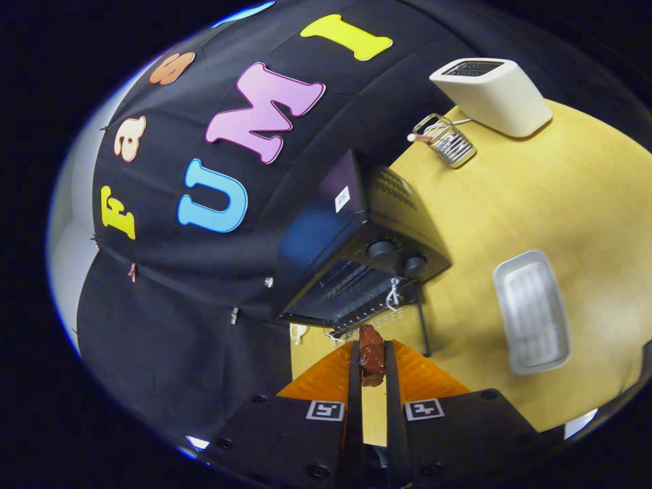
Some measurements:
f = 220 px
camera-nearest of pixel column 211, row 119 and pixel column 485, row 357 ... Pixel column 485, row 357.
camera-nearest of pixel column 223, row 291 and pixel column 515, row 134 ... Pixel column 515, row 134.
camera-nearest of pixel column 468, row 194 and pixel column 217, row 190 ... Pixel column 468, row 194.
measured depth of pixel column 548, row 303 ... 14.8cm.
